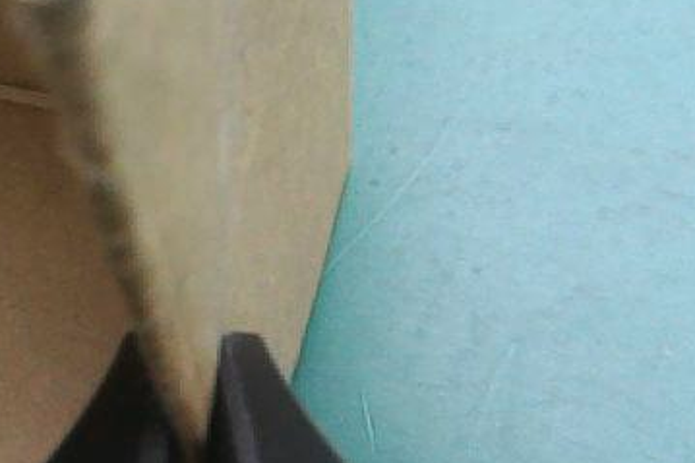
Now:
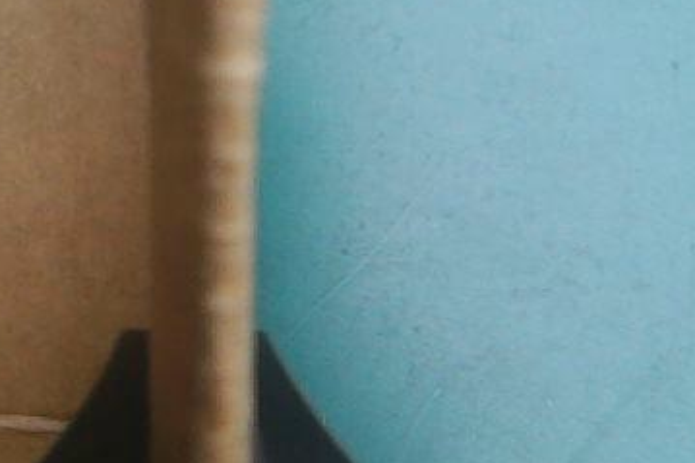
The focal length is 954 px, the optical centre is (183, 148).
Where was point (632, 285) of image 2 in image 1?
out of view
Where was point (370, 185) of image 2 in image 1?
[400, 100]
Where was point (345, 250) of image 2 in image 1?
[375, 181]
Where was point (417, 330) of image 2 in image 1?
[477, 271]
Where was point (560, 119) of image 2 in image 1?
[633, 1]
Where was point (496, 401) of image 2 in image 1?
[594, 356]
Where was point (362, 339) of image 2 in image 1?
[407, 289]
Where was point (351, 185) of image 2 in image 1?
[376, 102]
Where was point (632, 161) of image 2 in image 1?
out of view
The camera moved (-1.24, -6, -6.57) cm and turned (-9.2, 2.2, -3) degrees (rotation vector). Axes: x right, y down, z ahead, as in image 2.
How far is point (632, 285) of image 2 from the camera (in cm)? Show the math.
Match in image 1: out of view, so can't triangulate
Depth by eye ~ 28.9 cm
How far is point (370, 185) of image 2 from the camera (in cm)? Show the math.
Match in image 1: (400, 100)
Lens distortion: small
Corrected for the turn = (400, 100) rotated by (9.2, -2.2, 3) degrees = (372, -44)
Disparity in y = -44 - 185 = -229 px
Pixels from centre = -44 - 148 = -192 px
Depth = (focal length * move down - pixels from centre * move ahead) / disparity = (954 * (-6) - (-192) * (-6.57)) / (-229) = (-5724 - 1261.44) / (-229) = -6985.44 / (-229) = 30.5 cm
